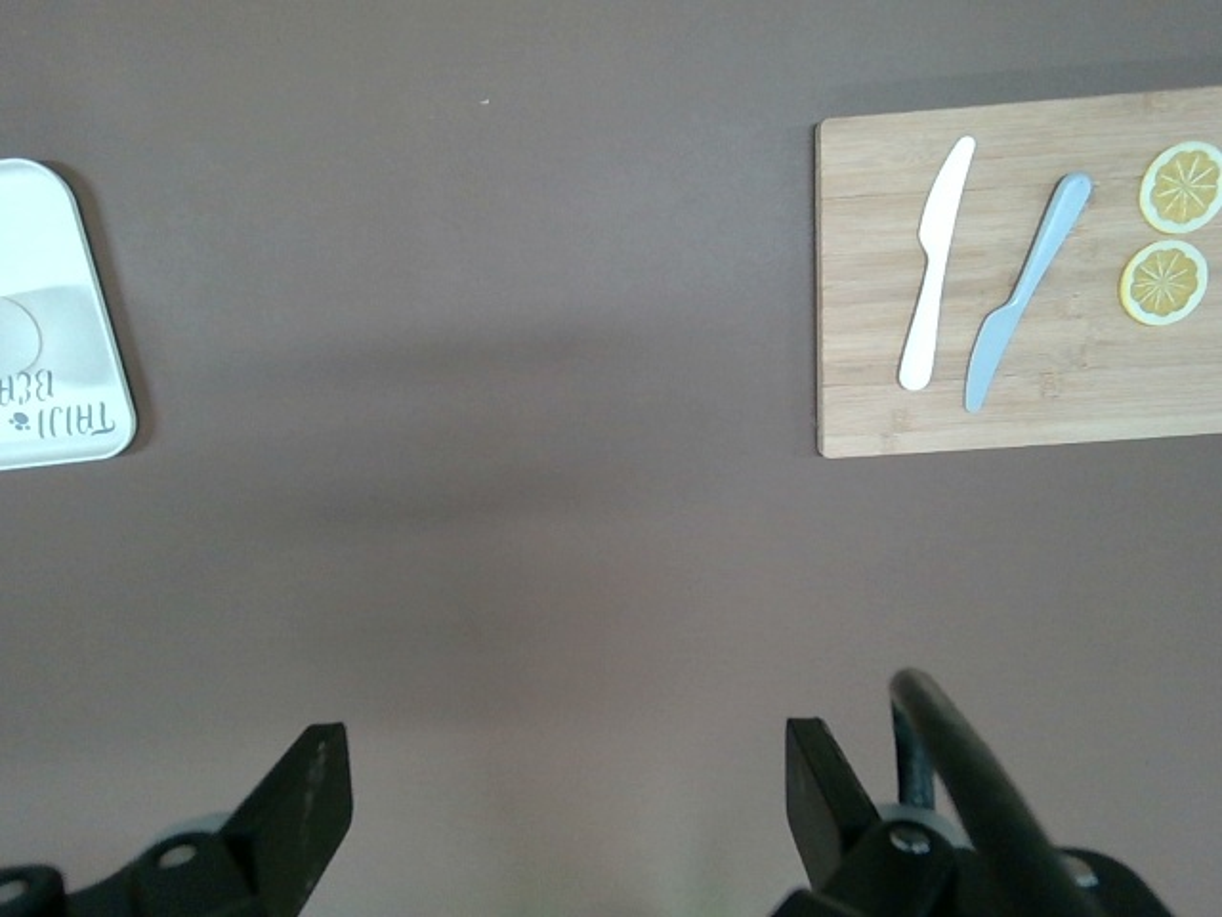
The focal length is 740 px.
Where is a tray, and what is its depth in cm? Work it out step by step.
Position in the image: (58, 316)
Opposite edges: (68, 188), (68, 463)
Size in pixels = 463 − 188 = 275 px
True size ≈ 20.8 cm
Depth = focal length × true size / size in pixels = 740 × 20.8 / 275 = 56.0 cm
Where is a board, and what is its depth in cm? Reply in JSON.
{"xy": [1012, 287], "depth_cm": 51.9}
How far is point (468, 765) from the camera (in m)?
0.640
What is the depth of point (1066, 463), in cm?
56.3
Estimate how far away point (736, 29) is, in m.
0.498
